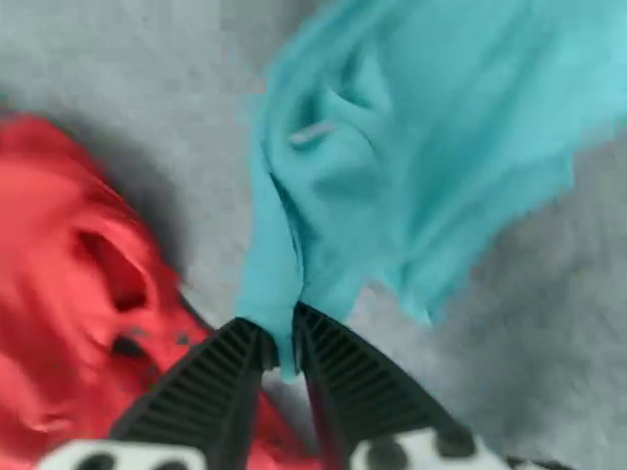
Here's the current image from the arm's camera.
distance from camera to the surface at <415, 419>? 0.082 meters.
What's the range from the camera to the surface at <347, 403>? 0.089 meters.
Give an estimate of the distance between the surface at <393, 384> and the surface at <363, 387>. 0.006 meters.
Estimate how far from the lens the surface at <363, 387> is. 0.093 meters.
